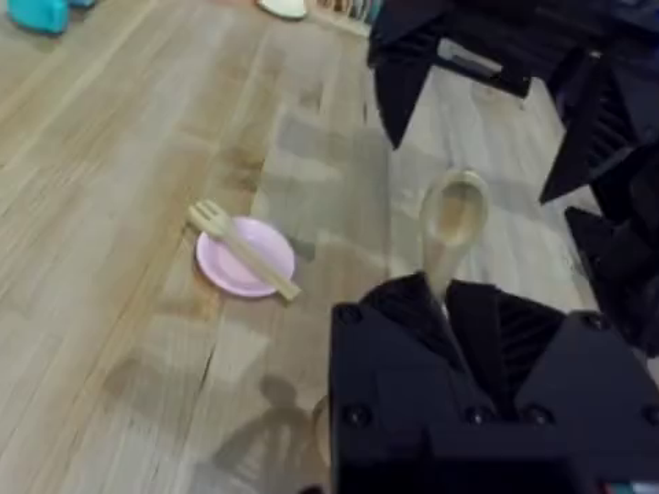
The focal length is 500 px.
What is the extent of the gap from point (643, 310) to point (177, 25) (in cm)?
62.2

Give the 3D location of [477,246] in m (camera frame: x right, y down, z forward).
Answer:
(0.155, -0.001, 0.529)

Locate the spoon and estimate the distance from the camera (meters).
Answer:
[452, 225], 0.201 meters

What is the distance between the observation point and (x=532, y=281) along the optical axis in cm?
52.3

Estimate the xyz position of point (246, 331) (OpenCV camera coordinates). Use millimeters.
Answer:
(-61, 62, 363)

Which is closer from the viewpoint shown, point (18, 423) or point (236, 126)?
point (18, 423)

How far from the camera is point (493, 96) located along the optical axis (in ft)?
2.665

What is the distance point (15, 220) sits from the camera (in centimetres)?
35.7

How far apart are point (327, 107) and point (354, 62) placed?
146 mm

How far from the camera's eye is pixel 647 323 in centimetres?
52.0

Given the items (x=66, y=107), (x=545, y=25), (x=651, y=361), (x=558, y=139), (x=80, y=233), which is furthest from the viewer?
(x=558, y=139)

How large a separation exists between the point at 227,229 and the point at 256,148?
0.456 ft

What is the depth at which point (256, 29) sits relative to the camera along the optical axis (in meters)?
0.674

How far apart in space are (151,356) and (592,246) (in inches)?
20.01

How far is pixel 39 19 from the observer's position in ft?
1.619

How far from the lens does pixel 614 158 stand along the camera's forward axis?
0.970 feet

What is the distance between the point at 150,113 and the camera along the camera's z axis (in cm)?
48.5

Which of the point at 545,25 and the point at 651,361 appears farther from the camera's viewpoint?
the point at 651,361
